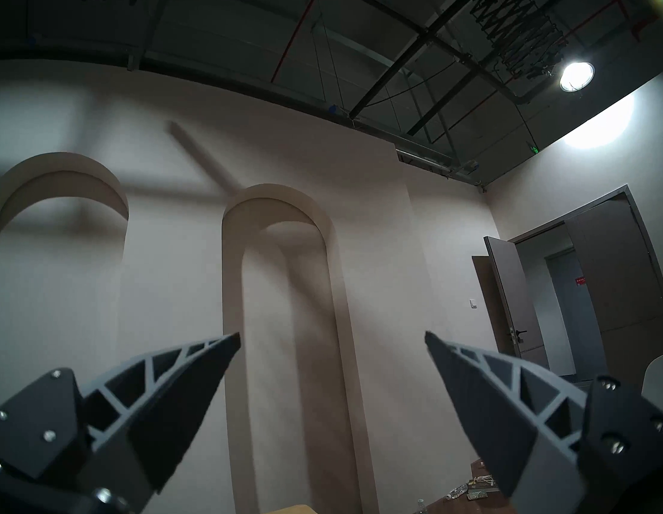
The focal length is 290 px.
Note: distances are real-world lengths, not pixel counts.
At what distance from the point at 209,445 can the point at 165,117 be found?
1.92 metres

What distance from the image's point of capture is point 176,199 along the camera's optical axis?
1.60 metres

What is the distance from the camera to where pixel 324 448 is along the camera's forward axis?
1666mm

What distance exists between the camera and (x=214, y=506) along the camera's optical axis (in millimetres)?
1134

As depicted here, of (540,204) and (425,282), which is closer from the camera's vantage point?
(425,282)

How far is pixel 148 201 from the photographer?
151.0 cm

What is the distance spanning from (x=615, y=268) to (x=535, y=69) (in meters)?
2.53

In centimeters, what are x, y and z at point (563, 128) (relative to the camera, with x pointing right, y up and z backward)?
(360.4, 200.0, -394.1)

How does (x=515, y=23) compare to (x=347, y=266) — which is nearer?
(x=515, y=23)

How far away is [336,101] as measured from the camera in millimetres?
4111

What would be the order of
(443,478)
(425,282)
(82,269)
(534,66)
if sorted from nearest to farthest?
(534,66)
(82,269)
(443,478)
(425,282)

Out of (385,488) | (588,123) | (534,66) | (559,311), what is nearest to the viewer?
(534,66)

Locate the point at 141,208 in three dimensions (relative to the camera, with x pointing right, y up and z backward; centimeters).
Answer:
(-101.9, 26.1, -147.9)

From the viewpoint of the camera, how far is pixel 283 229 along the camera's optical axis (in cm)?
210.8

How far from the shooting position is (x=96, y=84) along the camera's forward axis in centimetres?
157.2

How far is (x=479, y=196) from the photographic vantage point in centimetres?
393.5

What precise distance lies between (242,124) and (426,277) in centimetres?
187.4

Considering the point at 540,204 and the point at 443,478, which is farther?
the point at 540,204

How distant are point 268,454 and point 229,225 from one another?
1.41 meters

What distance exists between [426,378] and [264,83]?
8.814 feet

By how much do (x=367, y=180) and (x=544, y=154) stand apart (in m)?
2.44

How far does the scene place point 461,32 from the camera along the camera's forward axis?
10.759 feet

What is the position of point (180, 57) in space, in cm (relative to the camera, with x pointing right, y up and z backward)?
(-116.1, 153.2, -199.5)
